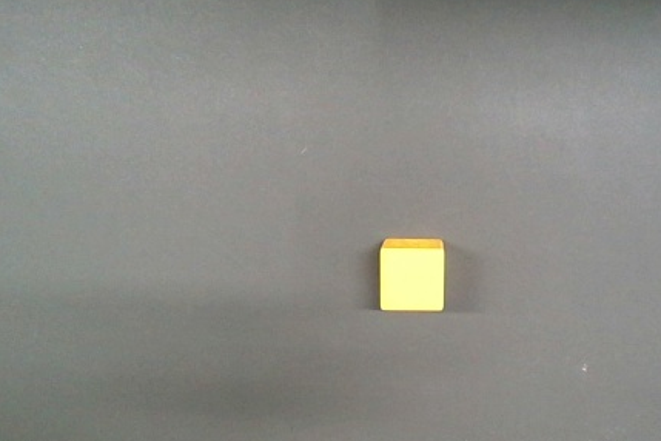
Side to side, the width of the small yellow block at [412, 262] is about 5.0 cm.
